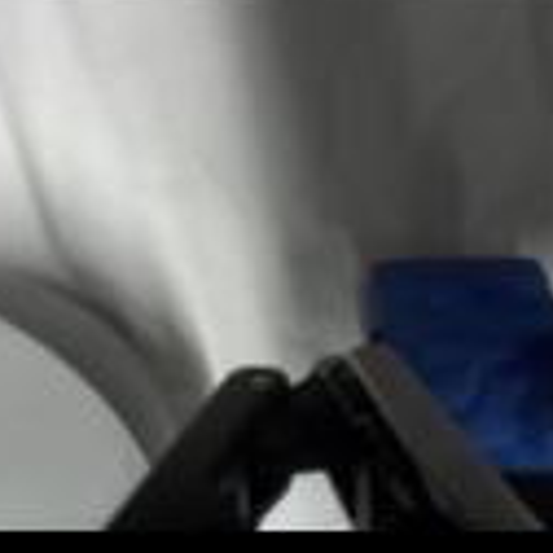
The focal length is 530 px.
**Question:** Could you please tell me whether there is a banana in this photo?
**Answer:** No, there is no banana in view.

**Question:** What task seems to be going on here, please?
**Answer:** The gripper may be getting ready to handle something nearby, though the photo doesn't make the exact task clear.

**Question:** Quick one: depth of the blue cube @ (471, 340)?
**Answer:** Approximately 4.6 in.

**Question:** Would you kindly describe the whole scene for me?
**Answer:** A dark two-fingered gripper reaches up from the bottom of a blurry photo, with its fingertips close together. To its right is a blue, block-like object, and at the lower left is part of a pale, round object with a grey rim. Behind them is a white or grey, fabric-like surface with soft folds and shadows.

